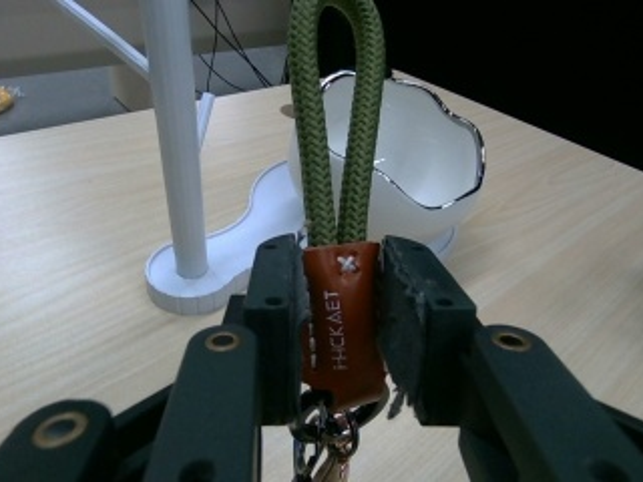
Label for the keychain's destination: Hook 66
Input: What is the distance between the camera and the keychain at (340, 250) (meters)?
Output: Depth: 0.092 m.
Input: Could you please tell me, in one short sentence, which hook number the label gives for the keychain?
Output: The label gives hook number 66 for the keychain.
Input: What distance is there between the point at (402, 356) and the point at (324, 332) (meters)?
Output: Approximately 0.018 m.
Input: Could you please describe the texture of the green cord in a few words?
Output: Braided, woven texture
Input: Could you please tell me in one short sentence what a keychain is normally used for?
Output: A keychain is normally used to hold keys together and make them easier to carry.
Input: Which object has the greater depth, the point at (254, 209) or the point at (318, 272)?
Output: I'd go with the point at (254, 209).
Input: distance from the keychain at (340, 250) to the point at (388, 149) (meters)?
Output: I get 0.276 m.
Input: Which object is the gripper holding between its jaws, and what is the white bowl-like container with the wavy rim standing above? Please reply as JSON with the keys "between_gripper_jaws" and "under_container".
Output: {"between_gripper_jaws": "brown leather tag of the keychain", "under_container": "white base of the stand"}
